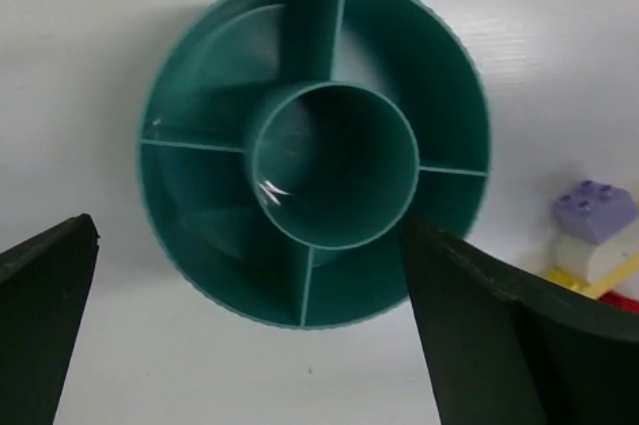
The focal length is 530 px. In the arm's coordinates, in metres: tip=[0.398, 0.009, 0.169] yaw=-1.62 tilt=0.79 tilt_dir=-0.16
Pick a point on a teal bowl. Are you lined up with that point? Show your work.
Teal bowl: at (317, 116)
Where the gripper would land if it went straight down: (230, 176)
Error right in the image ≈ 0.045 m
Error up in the image ≈ 0.032 m
Image right, in the arm's axes = (cos(yaw), sin(yaw)) = (cos(-1.62), sin(-1.62)) = (-0.049, -0.999)
Image up, in the arm's axes = (-sin(yaw), cos(yaw)) = (0.999, -0.049)
Move = error right * image right + error up * image up = 0.045 * (-0.049, -0.999) + 0.032 * (0.999, -0.049) = (0.030, -0.047) m
Target = tip + move = (0.398, 0.009) + (0.030, -0.047) = (0.428, -0.038) m
Distance to move = sqrt(0.030^2 + (-0.047)^2) = 0.056 m
Lined up (within 0.02 m)? 0.056 >= 0.02, so no
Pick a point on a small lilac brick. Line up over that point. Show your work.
Small lilac brick: at (593, 211)
Where the gripper would land if it went straight down: (230, 176)
Error right in the image ≈ 0.213 m
Error up in the image ≈ -0.026 m
Image right, in the arm's axes = (cos(yaw), sin(yaw)) = (cos(-1.62), sin(-1.62)) = (-0.049, -0.999)
Image up, in the arm's axes = (-sin(yaw), cos(yaw)) = (0.999, -0.049)
Move = error right * image right + error up * image up = 0.213 * (-0.049, -0.999) + (-0.026) * (0.999, -0.049) = (-0.036, -0.212) m
Target = tip + move = (0.398, 0.009) + (-0.036, -0.212) = (0.362, -0.203) m
Distance to move = sqrt((-0.036)^2 + (-0.212)^2) = 0.215 m
Already lined up (within 0.02 m)? 0.215 >= 0.02, so no
